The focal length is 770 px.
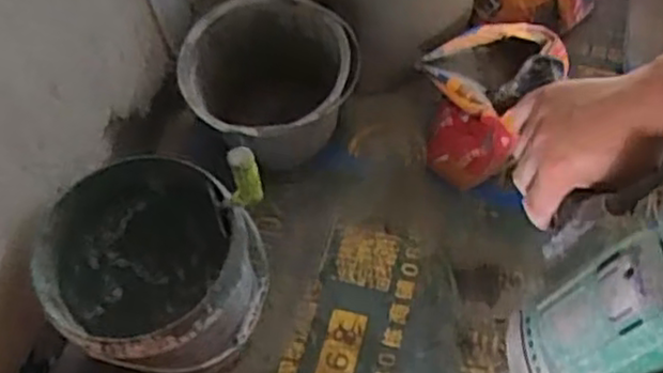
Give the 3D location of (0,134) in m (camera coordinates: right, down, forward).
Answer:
(-0.451, -0.074, 1.119)

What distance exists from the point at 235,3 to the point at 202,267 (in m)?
0.55

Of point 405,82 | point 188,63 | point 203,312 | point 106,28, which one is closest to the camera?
point 203,312

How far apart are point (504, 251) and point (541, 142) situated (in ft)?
3.21

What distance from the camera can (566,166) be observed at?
0.53 m

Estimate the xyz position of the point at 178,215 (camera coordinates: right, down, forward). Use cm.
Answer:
(-24.3, 4.5, 127.9)

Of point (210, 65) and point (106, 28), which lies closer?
point (106, 28)

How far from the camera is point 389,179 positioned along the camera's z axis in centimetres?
159.7

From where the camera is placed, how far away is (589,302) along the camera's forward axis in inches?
18.92

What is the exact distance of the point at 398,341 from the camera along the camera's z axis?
1429 mm

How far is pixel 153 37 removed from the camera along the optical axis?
4.855 feet

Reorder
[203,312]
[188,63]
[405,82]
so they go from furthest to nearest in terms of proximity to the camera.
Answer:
1. [405,82]
2. [188,63]
3. [203,312]

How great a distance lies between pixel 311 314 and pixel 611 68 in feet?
2.89

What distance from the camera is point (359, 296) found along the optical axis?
1473 millimetres

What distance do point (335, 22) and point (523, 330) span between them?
1.02 m

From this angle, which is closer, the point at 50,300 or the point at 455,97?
the point at 50,300

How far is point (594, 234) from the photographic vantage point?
1.689ft

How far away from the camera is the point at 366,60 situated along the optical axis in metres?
1.53

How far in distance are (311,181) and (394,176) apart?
171 mm

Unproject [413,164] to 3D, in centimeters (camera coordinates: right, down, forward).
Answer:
(17.4, -4.8, 160.5)

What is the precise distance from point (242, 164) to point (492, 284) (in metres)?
0.60

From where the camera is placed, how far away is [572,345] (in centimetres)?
50.1

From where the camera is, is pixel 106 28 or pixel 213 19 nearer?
pixel 106 28
